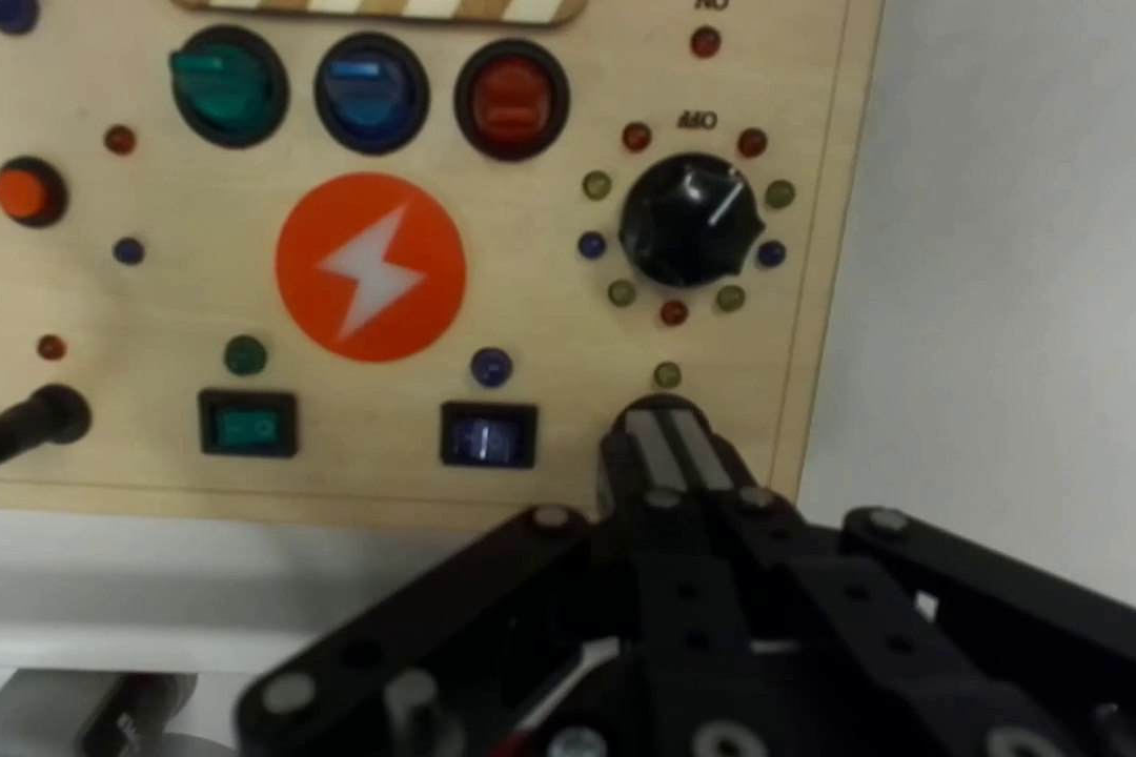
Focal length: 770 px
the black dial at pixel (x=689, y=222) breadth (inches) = 1.0
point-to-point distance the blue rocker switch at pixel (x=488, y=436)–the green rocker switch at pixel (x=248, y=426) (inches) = 2.1
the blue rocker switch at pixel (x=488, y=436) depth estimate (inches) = 6.6
